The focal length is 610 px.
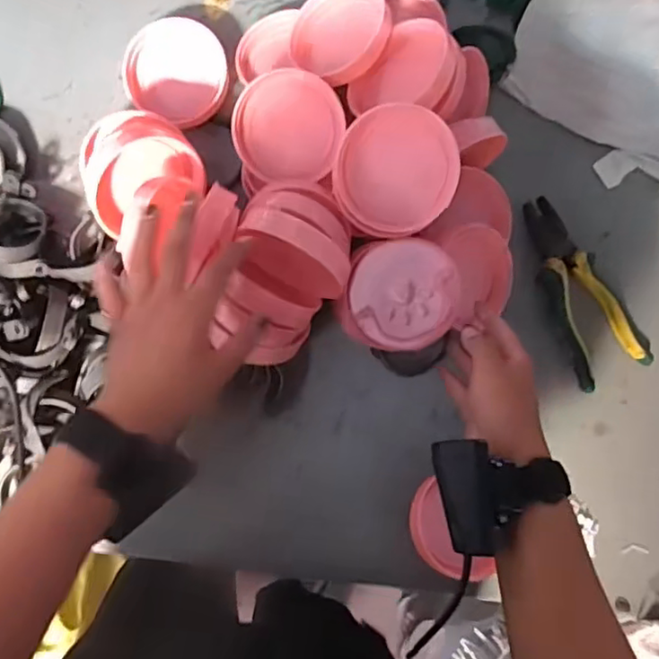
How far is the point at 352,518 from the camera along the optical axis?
0.582 m

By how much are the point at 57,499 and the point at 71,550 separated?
30 mm

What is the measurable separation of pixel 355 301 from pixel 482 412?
158 millimetres

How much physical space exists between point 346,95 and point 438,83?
3.69 inches

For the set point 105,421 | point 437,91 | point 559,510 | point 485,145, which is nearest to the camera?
point 105,421

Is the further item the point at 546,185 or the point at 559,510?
the point at 546,185

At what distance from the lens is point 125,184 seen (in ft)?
1.697

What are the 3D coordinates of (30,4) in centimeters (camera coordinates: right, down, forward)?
(-29.1, -31.6, 59.3)

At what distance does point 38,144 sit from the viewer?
1.893ft

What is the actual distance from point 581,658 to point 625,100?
0.522 meters

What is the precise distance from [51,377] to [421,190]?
34.5 cm

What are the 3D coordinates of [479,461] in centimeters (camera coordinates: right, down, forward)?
(9.4, 8.3, 38.0)

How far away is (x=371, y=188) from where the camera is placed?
1.642 feet

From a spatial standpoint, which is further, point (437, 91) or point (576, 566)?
point (437, 91)

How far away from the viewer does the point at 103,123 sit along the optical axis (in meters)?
0.529

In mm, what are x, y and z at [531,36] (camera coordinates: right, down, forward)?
(205, -298, 620)

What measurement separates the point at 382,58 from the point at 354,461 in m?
0.369

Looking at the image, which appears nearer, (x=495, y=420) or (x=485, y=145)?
(x=495, y=420)

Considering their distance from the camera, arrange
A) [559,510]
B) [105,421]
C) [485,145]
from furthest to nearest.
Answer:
1. [485,145]
2. [559,510]
3. [105,421]

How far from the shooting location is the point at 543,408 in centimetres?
60.2

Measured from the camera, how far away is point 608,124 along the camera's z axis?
2.064 feet

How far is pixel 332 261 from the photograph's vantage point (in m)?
0.477

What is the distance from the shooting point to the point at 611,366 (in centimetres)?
60.7
